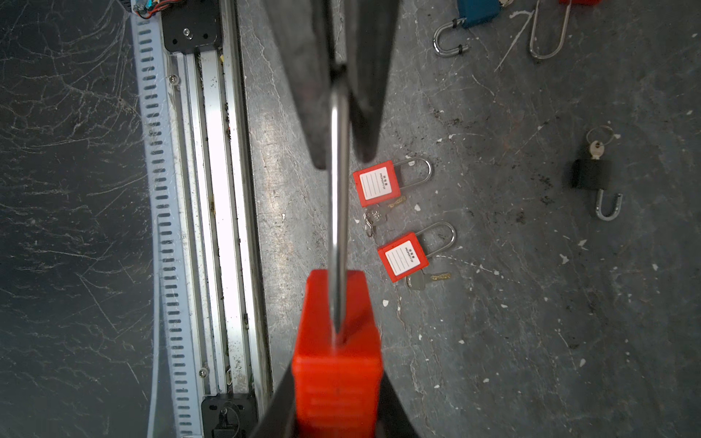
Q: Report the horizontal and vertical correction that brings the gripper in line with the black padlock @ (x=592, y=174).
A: right by 27.1 cm and up by 1.1 cm
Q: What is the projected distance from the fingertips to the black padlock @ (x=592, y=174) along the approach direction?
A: approximately 18.4 cm
